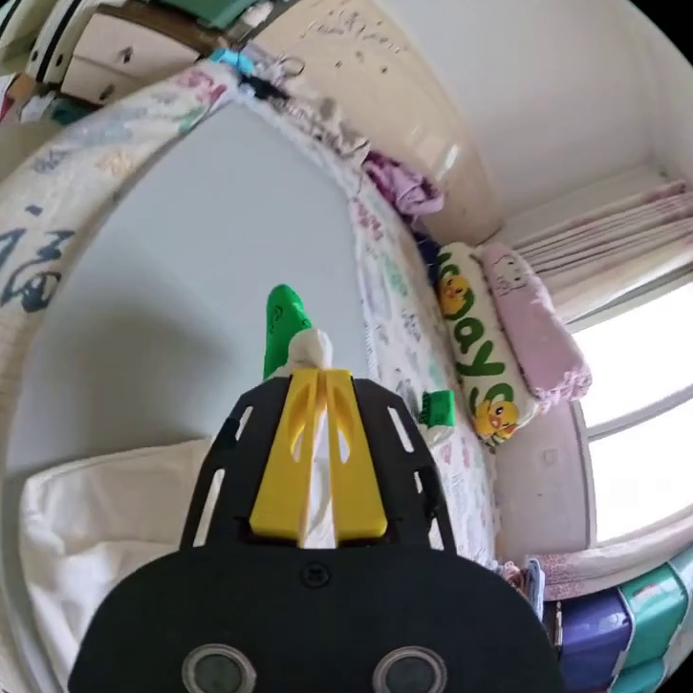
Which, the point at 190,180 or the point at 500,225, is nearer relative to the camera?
the point at 190,180

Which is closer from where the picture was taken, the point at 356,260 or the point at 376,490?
the point at 376,490

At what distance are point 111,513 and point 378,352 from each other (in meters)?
0.50

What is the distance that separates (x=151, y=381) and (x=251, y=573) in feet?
0.64

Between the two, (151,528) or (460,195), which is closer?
(151,528)

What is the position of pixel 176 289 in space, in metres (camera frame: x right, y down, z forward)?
(-0.166, -0.059, 0.229)

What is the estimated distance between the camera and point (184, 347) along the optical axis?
0.22 m

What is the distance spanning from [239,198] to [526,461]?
1787mm

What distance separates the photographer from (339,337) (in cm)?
43.7

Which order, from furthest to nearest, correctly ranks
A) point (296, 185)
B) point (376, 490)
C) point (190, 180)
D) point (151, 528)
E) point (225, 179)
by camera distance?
point (296, 185) > point (225, 179) > point (190, 180) > point (151, 528) > point (376, 490)

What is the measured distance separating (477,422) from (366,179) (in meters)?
1.21

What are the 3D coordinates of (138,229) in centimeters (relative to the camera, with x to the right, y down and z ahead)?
(-20.8, -12.4, 20.8)

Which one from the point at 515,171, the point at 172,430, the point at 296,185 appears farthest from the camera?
the point at 515,171

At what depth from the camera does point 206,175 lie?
0.32 m

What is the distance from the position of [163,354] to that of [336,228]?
0.53 meters

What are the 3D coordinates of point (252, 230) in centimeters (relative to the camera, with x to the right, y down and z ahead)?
(-13.4, -17.1, 35.8)

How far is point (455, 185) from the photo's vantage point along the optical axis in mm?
1553

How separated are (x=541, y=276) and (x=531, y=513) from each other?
4.721 ft

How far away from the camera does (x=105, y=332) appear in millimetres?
159

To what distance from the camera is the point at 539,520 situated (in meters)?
1.09

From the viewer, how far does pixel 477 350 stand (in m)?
1.09

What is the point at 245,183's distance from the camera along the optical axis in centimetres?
38.7

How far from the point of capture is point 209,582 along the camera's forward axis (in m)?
0.04
